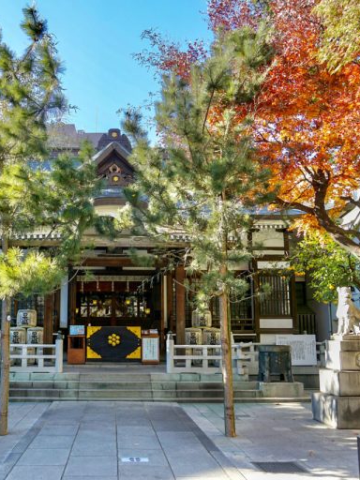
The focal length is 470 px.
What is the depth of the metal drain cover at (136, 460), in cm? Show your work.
Edges: (120, 459), (149, 460)
True size ≈ 37.6 cm
Apparent size = sqrt((149 - 120)^2 + (460 - 459)^2) = 29 px
Depth = focal length * true size / apparent size = 470 * 37.6 / 29 = 609.4 cm
